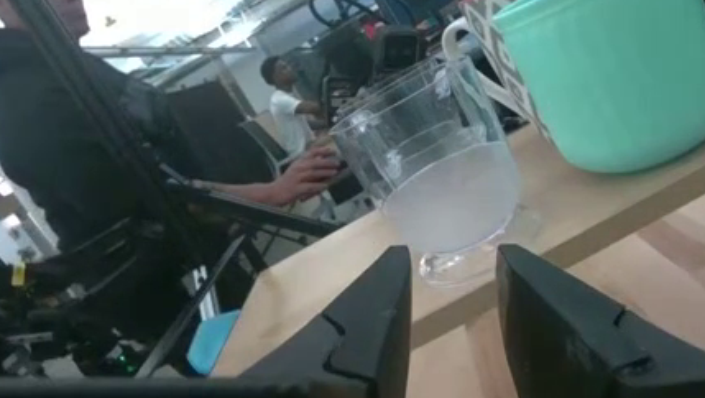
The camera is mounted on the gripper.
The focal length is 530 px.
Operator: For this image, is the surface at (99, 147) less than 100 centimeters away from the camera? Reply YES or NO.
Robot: YES
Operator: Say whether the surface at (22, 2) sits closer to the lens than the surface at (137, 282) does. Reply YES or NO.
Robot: YES
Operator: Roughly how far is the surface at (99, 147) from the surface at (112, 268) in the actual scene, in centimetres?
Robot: 17.8 centimeters
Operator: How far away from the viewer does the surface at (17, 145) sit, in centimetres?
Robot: 76.8 centimeters
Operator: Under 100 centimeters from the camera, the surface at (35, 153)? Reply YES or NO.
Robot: YES
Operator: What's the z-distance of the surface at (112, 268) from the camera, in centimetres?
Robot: 81.6 centimeters
